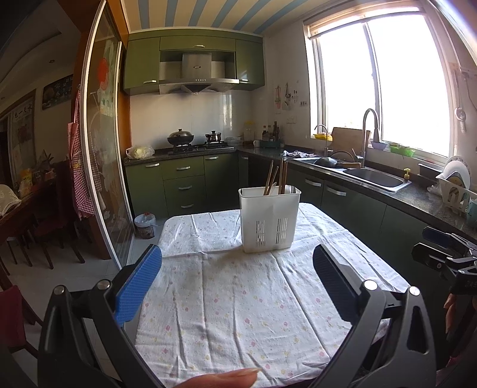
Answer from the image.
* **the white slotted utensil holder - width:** 14 centimeters
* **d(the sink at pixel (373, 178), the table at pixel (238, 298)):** 118 centimeters
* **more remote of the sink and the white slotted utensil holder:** The sink
